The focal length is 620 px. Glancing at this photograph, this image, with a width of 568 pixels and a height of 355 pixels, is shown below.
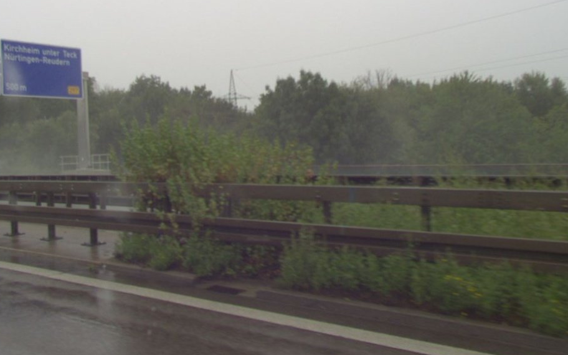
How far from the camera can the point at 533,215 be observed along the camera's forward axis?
740 centimetres

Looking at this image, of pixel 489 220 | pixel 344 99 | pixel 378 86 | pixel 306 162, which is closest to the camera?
pixel 489 220

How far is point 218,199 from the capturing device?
886cm

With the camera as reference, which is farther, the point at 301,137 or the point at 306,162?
the point at 301,137

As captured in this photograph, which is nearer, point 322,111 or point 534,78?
point 322,111

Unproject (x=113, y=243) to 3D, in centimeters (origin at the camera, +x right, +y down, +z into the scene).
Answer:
(-294, 110, 1053)

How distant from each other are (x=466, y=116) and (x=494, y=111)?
3673mm

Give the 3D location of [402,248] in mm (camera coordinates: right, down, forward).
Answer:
(1190, 695, 6498)

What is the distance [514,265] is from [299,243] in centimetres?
230

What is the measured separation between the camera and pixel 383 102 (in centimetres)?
6162

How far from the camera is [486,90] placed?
4936 centimetres

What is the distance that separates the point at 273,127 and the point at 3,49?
21504mm

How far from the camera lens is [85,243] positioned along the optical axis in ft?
34.6

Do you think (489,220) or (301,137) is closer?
(489,220)

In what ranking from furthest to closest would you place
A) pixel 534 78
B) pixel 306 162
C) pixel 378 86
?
pixel 534 78 > pixel 378 86 > pixel 306 162

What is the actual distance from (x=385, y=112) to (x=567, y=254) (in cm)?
5158

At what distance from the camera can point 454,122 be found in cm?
4864

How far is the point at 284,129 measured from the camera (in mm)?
51042

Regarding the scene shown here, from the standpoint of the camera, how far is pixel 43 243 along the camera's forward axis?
35.7ft

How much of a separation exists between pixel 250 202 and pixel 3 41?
37980 mm

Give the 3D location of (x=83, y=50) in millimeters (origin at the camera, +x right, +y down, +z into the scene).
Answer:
(-14857, -9178, 44740)

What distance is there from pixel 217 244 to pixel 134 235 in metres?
1.26

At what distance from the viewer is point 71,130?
70118mm
